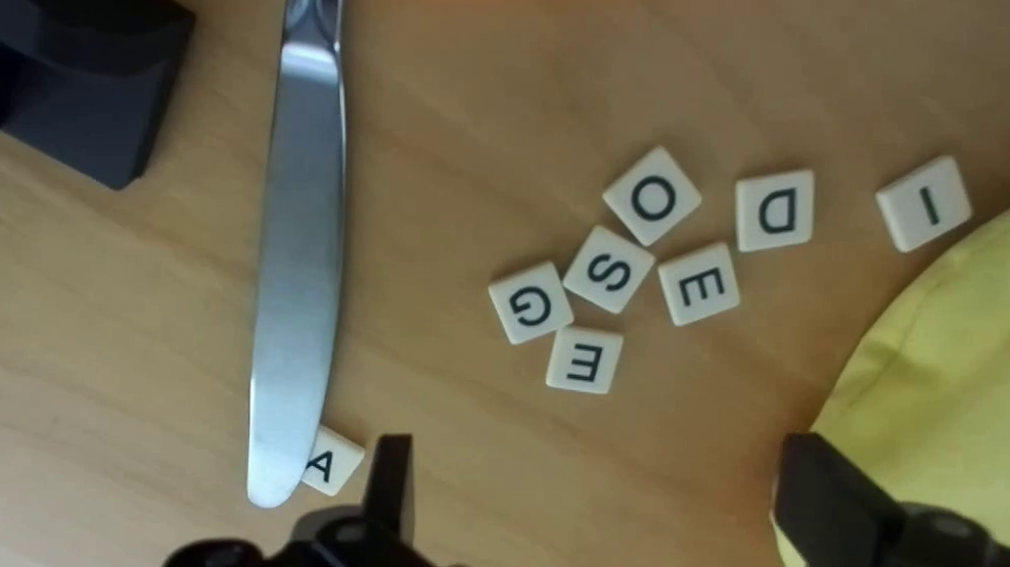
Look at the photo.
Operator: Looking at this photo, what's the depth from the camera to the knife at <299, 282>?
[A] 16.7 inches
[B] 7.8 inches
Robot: [B] 7.8 inches
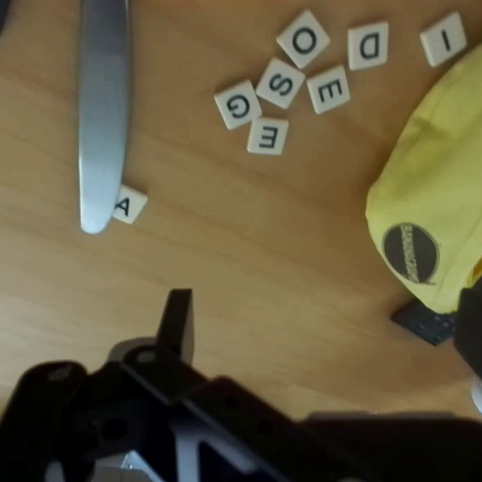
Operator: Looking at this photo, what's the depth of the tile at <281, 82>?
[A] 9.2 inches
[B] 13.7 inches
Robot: [A] 9.2 inches
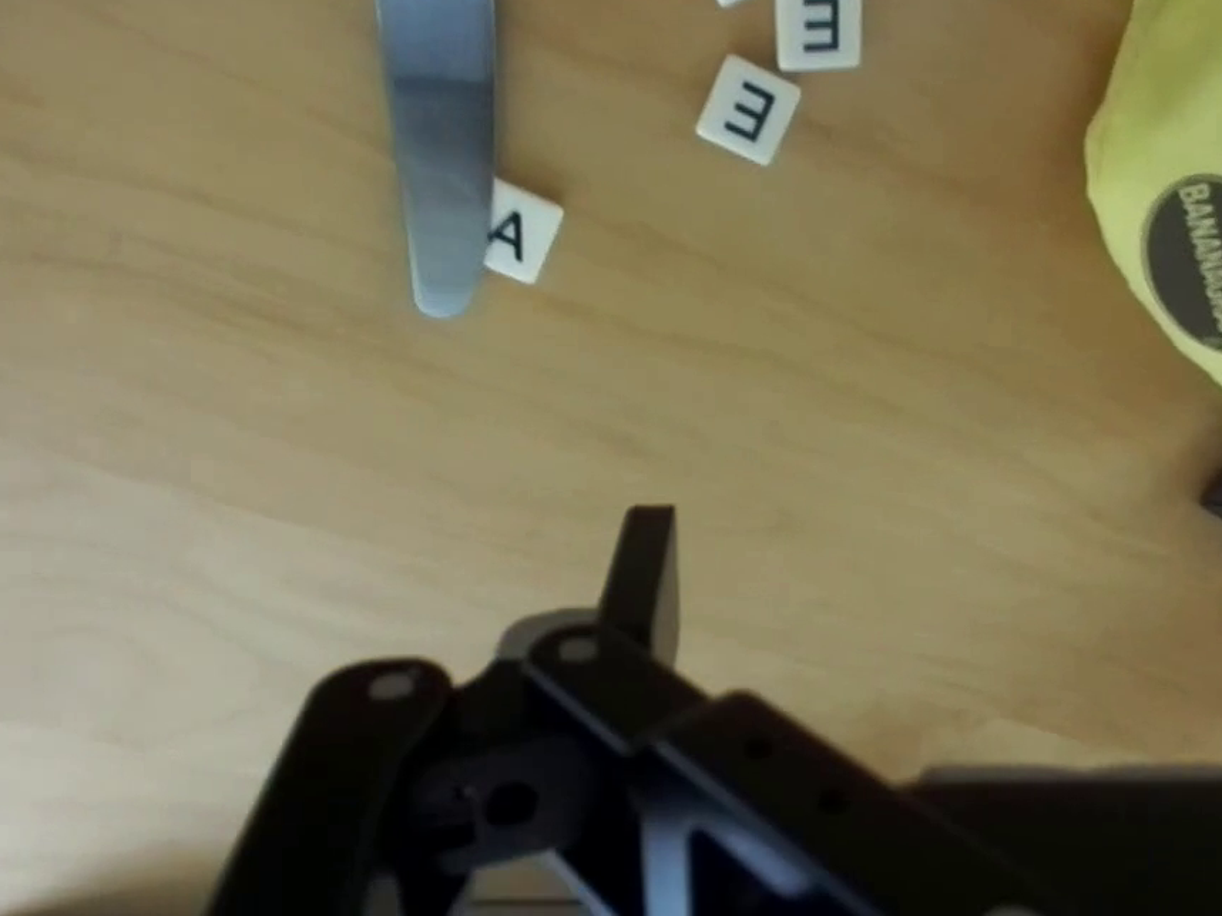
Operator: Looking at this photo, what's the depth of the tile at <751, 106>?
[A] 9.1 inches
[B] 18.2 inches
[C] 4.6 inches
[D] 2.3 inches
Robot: [A] 9.1 inches
